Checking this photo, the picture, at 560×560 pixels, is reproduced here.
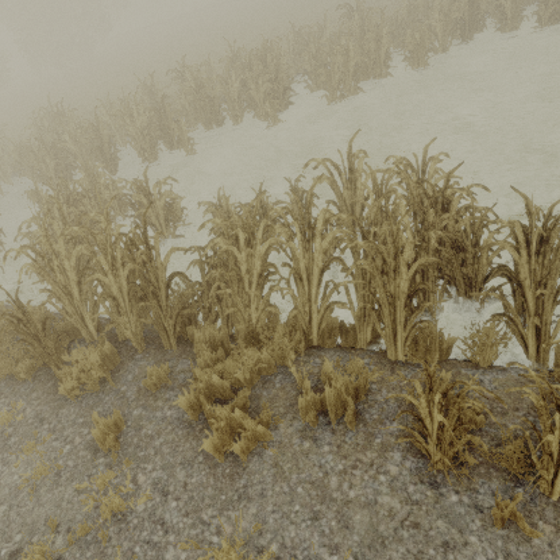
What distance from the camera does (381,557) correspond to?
322 centimetres

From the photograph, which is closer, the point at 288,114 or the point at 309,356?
the point at 309,356

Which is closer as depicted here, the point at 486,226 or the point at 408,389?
the point at 408,389

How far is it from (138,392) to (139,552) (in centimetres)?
172

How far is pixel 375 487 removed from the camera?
3599 millimetres

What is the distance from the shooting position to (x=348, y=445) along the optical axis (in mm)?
3910

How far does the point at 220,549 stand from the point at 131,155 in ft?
41.2

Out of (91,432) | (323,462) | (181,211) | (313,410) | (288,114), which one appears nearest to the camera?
(323,462)

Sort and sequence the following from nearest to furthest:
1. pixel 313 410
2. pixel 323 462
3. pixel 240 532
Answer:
pixel 240 532 → pixel 323 462 → pixel 313 410

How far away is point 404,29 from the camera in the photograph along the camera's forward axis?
47.8ft

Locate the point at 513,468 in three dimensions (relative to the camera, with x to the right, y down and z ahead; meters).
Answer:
(1.68, 1.38, 3.52)

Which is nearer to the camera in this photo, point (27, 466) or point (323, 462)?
point (323, 462)

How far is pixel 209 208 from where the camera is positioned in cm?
710

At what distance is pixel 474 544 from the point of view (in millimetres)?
3208

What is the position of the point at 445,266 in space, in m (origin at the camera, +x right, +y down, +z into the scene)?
(1.98, -0.18, 5.64)

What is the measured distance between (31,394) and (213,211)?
3.82 m

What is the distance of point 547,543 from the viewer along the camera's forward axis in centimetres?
316

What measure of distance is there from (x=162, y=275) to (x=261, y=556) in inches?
115

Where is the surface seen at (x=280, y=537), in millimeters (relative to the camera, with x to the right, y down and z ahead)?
(-32, 1962, 3415)

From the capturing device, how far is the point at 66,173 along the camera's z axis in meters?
11.6

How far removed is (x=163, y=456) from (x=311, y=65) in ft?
40.2
